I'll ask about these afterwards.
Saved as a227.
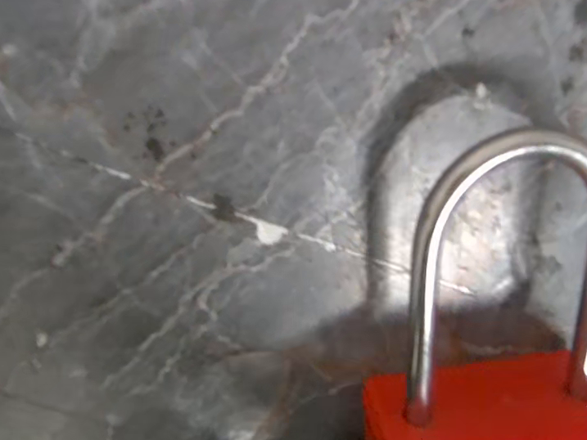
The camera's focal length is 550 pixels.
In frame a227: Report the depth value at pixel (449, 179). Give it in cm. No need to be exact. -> 8 cm
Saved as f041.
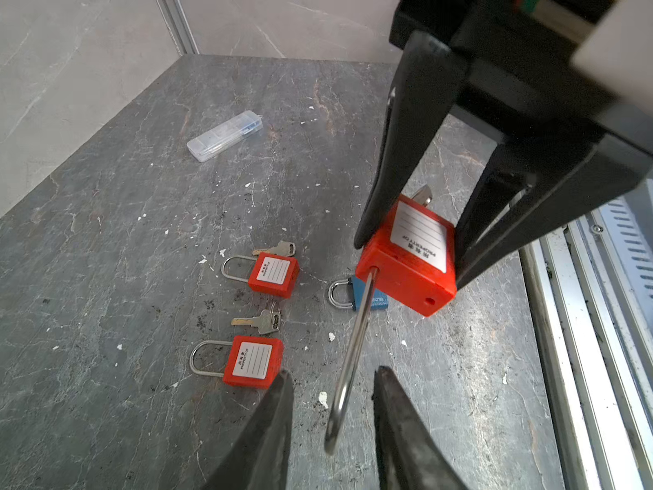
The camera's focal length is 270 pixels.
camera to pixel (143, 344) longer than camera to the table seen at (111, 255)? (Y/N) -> N
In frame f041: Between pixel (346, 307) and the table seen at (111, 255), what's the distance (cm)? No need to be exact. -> 31 cm
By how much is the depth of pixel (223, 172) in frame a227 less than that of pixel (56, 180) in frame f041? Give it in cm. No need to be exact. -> 37 cm
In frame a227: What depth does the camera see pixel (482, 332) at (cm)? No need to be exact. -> 10 cm
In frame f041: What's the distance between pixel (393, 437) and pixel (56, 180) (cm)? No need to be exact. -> 60 cm
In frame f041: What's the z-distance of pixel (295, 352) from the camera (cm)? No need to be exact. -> 28 cm
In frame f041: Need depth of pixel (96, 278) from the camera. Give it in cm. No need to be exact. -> 34 cm
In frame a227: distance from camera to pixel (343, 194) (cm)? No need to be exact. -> 8 cm
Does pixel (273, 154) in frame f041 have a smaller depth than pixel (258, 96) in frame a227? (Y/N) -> N
